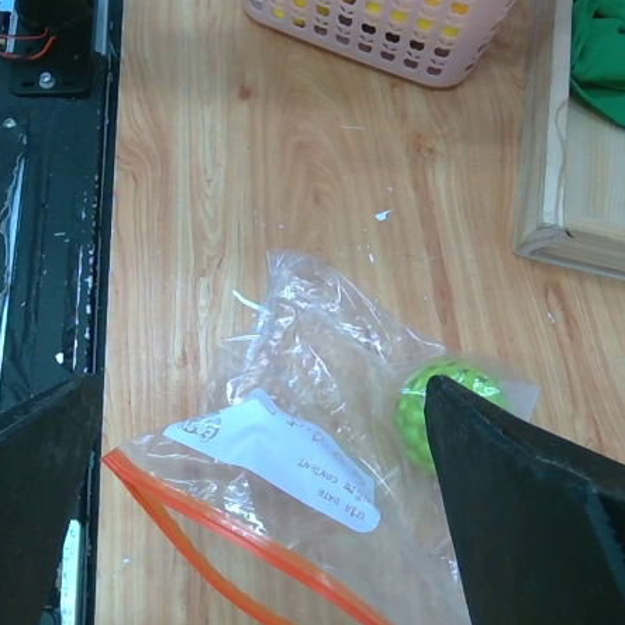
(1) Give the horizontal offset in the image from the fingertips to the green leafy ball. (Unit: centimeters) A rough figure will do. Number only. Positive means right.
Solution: +9
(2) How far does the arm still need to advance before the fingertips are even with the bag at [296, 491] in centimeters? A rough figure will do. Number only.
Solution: 4
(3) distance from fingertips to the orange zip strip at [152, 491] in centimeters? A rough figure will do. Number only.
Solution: 18
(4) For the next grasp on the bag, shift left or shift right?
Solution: right
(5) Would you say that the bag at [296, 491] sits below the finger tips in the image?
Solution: yes
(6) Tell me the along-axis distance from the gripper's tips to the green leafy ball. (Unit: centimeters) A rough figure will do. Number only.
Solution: 10
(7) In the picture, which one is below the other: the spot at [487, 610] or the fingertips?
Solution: the spot at [487, 610]
